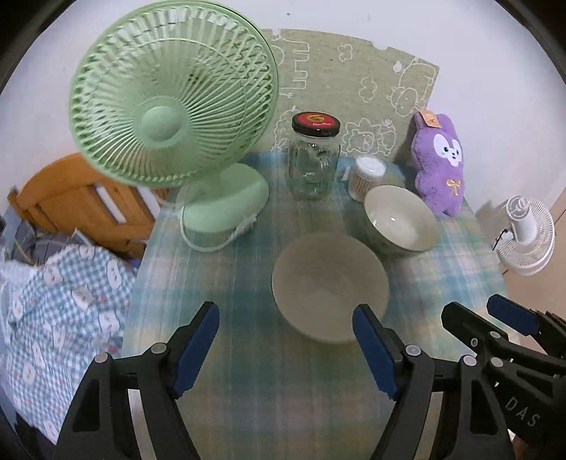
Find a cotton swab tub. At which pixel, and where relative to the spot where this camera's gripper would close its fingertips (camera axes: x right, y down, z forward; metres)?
(368, 173), offset (0.136, -0.154, 0.194)

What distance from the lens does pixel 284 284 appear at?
0.728 feet

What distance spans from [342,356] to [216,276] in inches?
7.77

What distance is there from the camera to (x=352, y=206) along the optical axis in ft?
1.221

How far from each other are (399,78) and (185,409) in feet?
2.040

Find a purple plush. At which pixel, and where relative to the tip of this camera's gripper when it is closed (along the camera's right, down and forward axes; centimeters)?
(440, 163), offset (29.7, -19.4, 18.5)

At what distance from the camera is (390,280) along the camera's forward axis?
0.955 ft

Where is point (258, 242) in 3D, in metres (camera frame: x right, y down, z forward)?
(-0.041, -0.006, 0.324)

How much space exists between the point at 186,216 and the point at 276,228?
0.152m

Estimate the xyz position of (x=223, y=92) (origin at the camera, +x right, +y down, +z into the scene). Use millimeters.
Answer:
(-50, -123, 137)

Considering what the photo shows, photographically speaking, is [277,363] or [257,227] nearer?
[277,363]

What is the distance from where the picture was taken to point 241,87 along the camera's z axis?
0.462 ft

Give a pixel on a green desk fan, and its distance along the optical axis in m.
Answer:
(173, 106), 0.130 m

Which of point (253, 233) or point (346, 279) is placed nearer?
point (346, 279)

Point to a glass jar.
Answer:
[313, 159]

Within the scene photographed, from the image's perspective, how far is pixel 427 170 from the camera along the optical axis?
341mm

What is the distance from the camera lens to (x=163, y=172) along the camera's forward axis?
0.185 metres

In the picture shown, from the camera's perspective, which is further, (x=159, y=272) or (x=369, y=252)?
(x=159, y=272)

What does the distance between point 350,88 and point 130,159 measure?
1.227 feet

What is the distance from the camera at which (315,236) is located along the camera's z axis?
0.247m

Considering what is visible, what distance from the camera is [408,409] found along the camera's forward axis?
0.043 meters
